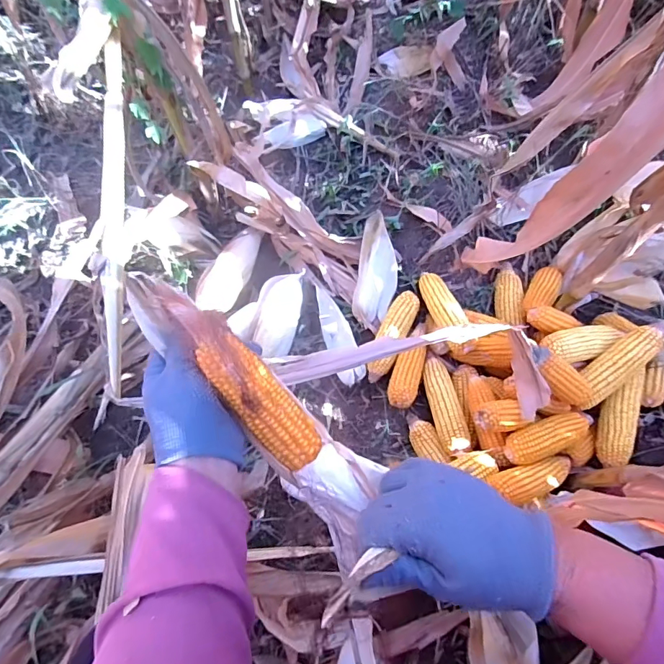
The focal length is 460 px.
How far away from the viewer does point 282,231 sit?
94.4 centimetres

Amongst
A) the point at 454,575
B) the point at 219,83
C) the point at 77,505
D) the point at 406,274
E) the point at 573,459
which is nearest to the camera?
the point at 454,575

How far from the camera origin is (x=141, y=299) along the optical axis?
36.9 cm

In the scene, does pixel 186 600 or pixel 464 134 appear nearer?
pixel 186 600

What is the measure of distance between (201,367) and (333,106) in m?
0.923

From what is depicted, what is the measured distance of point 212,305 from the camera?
898 mm

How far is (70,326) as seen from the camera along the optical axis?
36.01 inches

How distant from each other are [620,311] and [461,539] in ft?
2.488

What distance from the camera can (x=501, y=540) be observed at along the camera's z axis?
278 millimetres

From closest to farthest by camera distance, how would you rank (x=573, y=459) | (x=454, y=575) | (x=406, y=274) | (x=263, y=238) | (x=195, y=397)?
(x=454, y=575) → (x=195, y=397) → (x=573, y=459) → (x=406, y=274) → (x=263, y=238)

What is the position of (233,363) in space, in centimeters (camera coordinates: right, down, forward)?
(-7.4, 2.4, 34.5)

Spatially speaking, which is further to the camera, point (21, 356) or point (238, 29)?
point (238, 29)

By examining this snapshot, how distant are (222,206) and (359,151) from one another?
338 mm

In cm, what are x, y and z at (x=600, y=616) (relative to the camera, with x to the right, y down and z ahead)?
(15.2, 16.2, 25.9)

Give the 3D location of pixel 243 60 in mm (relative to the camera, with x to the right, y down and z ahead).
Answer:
(-212, -652, 1085)

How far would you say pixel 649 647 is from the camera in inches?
9.80

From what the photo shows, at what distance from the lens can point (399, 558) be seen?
0.291 metres

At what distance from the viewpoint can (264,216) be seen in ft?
2.838

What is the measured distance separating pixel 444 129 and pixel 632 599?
0.972 m

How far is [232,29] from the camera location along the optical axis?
3.326 ft

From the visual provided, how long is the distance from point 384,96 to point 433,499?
102.0 cm

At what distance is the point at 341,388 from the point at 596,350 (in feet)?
1.398

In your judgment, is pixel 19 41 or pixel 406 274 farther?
pixel 19 41
